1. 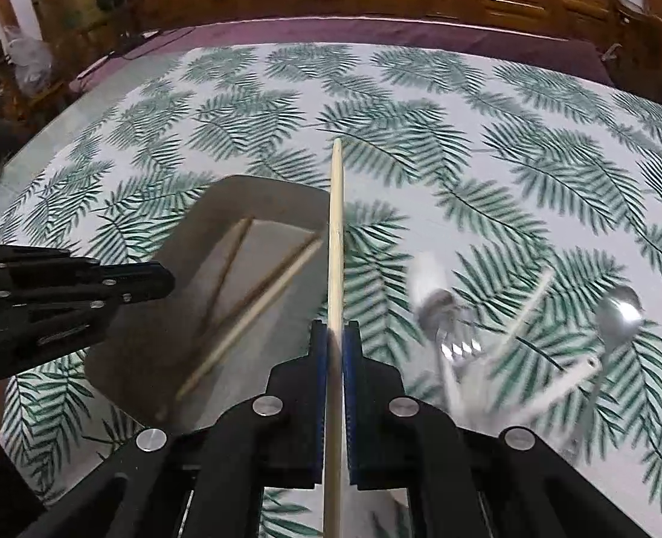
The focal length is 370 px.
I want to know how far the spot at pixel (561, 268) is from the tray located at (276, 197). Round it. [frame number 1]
Approximately 25 centimeters.
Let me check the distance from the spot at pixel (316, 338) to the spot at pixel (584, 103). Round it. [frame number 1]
Approximately 55 centimeters.
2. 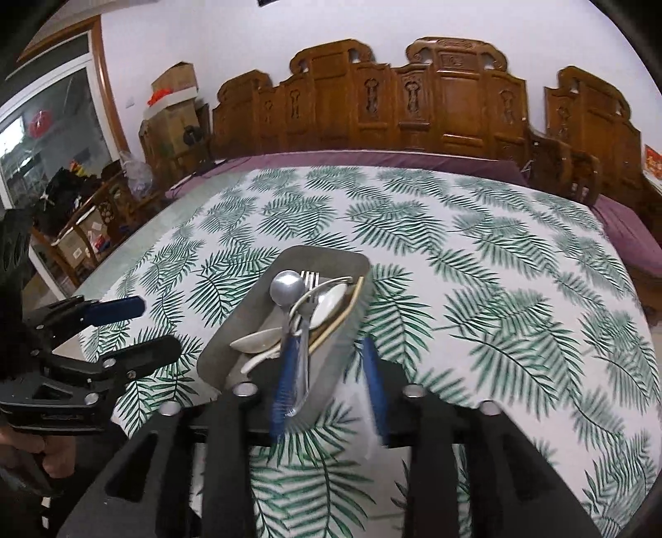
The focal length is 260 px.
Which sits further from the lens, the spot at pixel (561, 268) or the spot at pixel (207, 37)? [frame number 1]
The spot at pixel (207, 37).
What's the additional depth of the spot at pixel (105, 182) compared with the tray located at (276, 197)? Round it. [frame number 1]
Approximately 13 centimeters.
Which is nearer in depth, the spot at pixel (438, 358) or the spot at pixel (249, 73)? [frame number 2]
The spot at pixel (438, 358).
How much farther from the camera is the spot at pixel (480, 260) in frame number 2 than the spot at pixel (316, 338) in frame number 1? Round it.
22 centimeters.
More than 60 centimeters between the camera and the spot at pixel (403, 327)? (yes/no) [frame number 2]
No.
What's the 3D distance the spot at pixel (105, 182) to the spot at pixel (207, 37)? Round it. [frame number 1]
Approximately 106 centimeters.
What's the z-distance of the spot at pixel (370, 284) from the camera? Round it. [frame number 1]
Approximately 29 centimeters.
